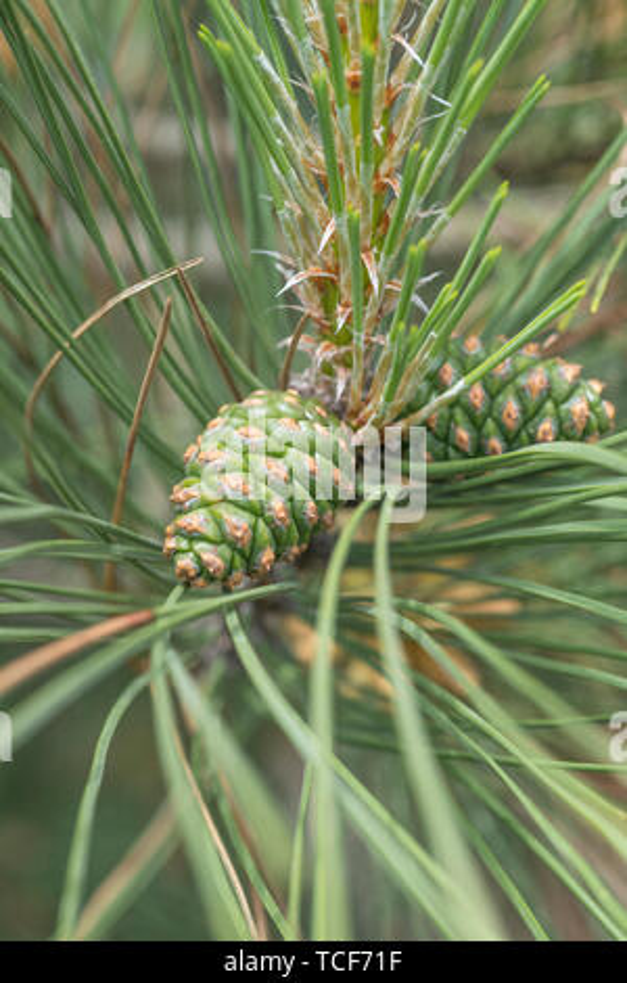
> How far are the surface at (435, 488) and the small green pine cone at (511, 404) from each other, in cm? Number only.
2.4
> Are the camera and the surface at (565, 387) separated by more than 60 centimetres? (Y/N)
N
> i need the depth for the small green pine cone at (511, 404)
Measure in cm. Number only.
27.2
> What's the range from the camera to the surface at (339, 346), in cm? Number only.
26.5
> Give me the depth of the surface at (435, 488). Measure in cm. Number only.
27.4
> How far from the camera would you say the surface at (471, 404) is, in cm? Number only.
27.1
> How far off is the surface at (339, 346) from the surface at (471, 404), in cm? Number only.
3.1
